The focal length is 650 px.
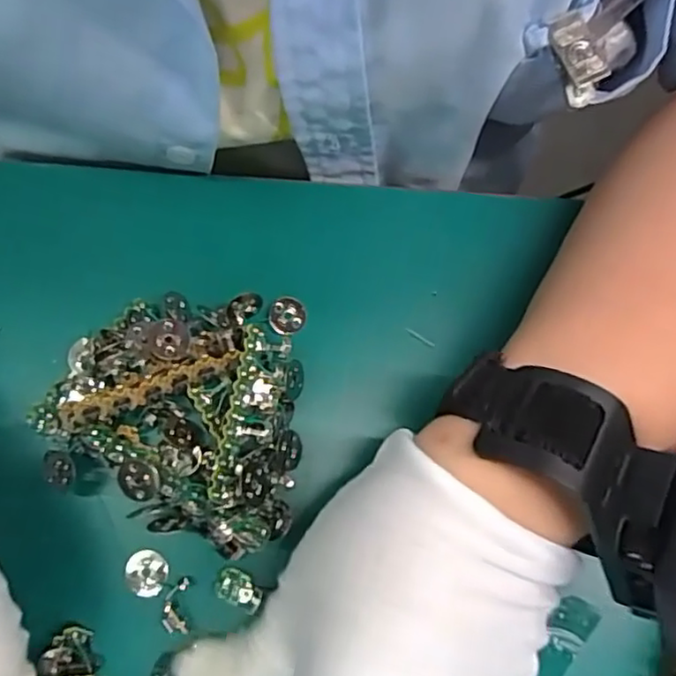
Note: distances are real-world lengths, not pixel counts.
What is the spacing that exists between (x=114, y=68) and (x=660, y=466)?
0.687 ft

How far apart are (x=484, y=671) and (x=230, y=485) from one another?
0.323ft

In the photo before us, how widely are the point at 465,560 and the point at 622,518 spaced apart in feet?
0.143

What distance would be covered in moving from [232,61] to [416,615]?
185 millimetres

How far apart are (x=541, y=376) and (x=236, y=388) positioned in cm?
10.5

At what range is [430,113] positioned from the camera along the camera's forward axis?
0.246m

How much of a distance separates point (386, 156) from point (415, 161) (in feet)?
0.040

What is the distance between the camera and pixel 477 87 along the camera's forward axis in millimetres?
230

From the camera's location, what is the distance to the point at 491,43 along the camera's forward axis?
0.211 m

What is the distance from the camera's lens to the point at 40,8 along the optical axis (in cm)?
19.1

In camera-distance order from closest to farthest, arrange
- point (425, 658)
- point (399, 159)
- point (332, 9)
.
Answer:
point (425, 658), point (332, 9), point (399, 159)

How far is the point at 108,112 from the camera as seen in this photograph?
0.744 ft

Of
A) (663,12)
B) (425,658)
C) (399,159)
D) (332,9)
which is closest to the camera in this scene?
(425,658)

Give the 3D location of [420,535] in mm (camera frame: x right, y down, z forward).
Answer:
(21, 53, 181)

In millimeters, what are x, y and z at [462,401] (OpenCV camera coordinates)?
(36, 18, 196)

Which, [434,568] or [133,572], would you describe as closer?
[434,568]

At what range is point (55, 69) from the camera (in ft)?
0.690

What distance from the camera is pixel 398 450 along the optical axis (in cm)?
19.9

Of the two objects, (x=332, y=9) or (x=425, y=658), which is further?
(x=332, y=9)

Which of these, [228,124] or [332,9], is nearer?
[332,9]

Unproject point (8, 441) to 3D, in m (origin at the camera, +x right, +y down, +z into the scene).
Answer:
(-0.133, 0.041, 0.252)

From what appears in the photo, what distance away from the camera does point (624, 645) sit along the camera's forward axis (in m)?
0.245

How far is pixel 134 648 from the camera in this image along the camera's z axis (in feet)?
0.763
